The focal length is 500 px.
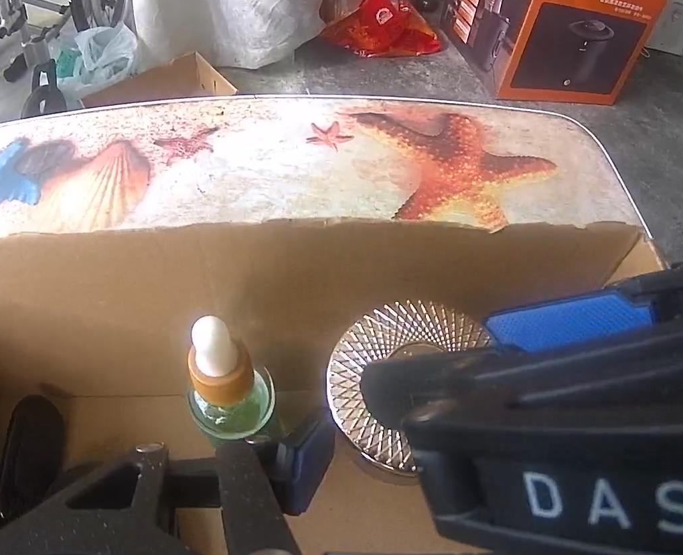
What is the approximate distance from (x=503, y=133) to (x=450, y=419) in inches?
14.07

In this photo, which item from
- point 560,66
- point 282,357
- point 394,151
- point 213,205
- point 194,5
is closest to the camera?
point 282,357

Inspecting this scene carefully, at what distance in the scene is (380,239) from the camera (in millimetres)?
155

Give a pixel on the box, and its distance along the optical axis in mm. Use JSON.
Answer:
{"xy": [254, 272], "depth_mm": 162}

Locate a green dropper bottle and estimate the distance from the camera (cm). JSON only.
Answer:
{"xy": [228, 383], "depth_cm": 15.3}

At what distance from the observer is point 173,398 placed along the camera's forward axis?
0.229 metres

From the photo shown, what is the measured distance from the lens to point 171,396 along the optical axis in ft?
0.750

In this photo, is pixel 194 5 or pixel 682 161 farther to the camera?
pixel 682 161

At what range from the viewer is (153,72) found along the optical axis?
3.364 ft

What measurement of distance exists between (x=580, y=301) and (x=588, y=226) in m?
0.041

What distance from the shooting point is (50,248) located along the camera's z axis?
0.465 ft

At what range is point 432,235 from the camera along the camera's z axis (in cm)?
15.5

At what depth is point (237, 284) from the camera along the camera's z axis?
166 millimetres

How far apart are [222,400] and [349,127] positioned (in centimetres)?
25.3

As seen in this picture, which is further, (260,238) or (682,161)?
(682,161)

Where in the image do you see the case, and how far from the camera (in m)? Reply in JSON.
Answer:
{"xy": [352, 392], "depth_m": 0.147}

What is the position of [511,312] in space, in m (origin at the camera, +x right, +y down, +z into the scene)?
(0.053, 0.011, 0.150)

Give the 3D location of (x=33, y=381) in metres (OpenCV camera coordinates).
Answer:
(-0.149, 0.047, 0.203)

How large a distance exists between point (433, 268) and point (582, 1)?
1193mm

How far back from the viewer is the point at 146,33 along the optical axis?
0.981 meters
